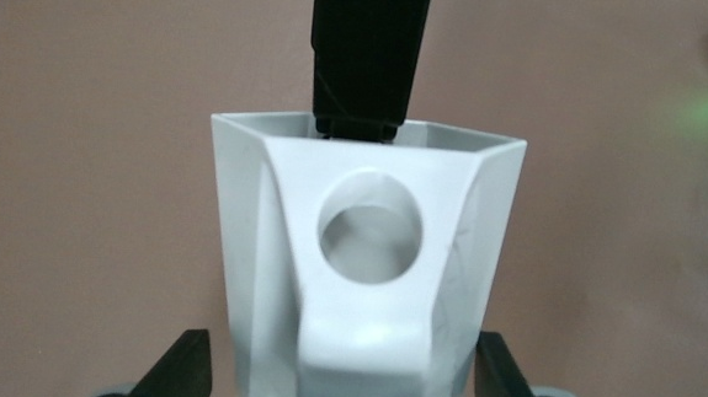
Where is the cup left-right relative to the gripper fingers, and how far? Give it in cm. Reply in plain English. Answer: 0.8 cm to the right to line up with the cup.
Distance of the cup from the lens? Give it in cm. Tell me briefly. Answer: The camera is 10.7 cm from the cup.
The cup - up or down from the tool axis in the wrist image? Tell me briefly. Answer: The answer is up.
